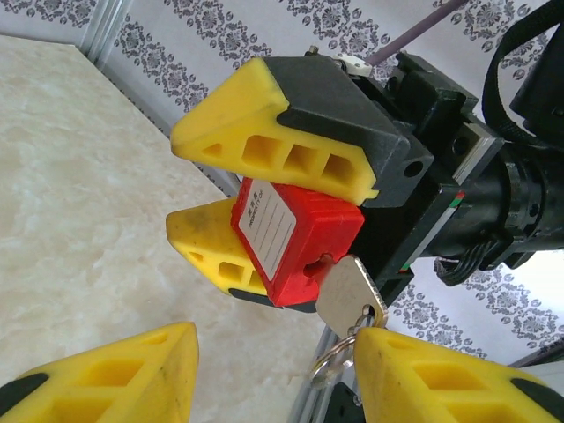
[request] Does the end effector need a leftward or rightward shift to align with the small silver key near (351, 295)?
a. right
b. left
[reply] a
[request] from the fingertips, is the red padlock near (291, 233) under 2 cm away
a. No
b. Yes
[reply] a
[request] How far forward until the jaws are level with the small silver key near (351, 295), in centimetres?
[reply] 0.8 cm.
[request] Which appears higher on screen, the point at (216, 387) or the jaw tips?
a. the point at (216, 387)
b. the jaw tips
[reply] b
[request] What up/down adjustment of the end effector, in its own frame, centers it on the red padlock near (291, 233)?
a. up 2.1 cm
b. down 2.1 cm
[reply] a
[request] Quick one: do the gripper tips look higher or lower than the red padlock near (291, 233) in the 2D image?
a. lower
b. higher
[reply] a
